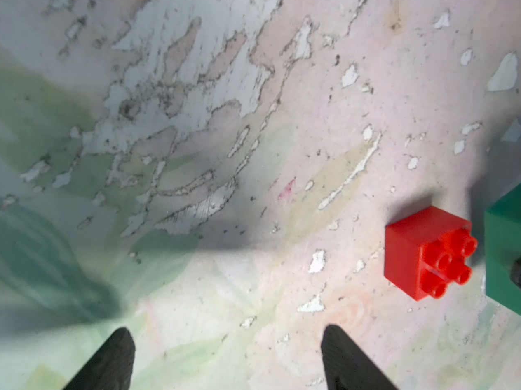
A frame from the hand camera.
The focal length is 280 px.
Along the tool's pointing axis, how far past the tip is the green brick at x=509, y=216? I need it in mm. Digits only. 57
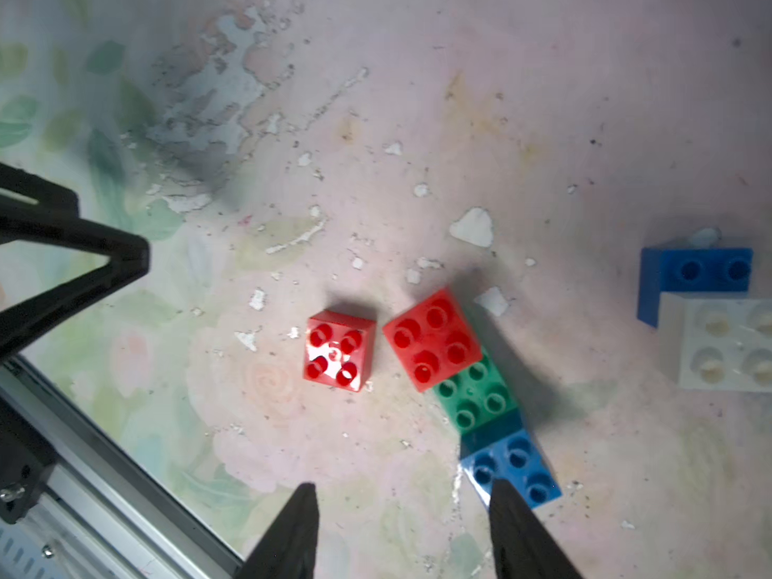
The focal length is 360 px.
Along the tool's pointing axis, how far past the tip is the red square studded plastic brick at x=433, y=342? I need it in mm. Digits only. 70
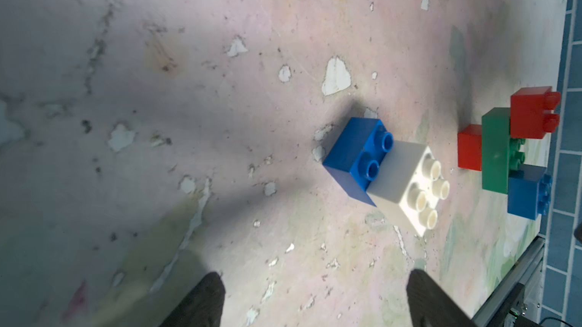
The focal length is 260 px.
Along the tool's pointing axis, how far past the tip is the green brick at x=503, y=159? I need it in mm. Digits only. 109
